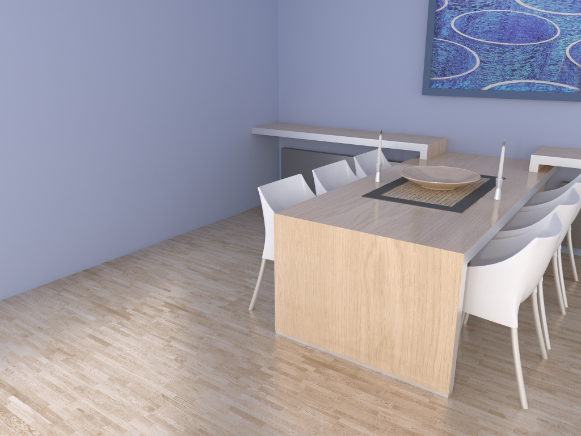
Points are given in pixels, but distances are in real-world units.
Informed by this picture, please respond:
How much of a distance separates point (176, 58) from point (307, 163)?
173cm

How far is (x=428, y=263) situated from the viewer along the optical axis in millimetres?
2217

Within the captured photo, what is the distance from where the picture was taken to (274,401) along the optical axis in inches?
90.9

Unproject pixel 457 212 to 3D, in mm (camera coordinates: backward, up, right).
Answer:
(-2671, 29, 884)

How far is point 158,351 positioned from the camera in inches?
107

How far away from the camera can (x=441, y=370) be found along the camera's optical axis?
2.31 m

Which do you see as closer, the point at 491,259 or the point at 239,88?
the point at 491,259

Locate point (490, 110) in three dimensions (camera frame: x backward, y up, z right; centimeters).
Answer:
(-412, 88, 164)

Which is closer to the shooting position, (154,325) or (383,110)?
(154,325)

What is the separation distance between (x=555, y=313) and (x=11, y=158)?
3.53 m

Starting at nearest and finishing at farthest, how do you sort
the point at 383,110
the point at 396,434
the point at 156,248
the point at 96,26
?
the point at 396,434
the point at 96,26
the point at 156,248
the point at 383,110

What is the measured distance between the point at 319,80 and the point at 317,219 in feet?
9.14

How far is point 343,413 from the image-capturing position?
87.8 inches

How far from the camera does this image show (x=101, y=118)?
12.0ft

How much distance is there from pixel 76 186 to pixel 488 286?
2.80m

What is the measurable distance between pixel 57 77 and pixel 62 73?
47 millimetres

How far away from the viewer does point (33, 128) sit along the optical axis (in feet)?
10.7

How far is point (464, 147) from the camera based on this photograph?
4311 mm

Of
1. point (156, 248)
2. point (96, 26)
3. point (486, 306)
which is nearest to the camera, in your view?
point (486, 306)

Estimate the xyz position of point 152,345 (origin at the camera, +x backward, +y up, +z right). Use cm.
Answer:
(-276, -70, -76)

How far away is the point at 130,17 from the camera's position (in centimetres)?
369

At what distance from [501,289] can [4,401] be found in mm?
2310
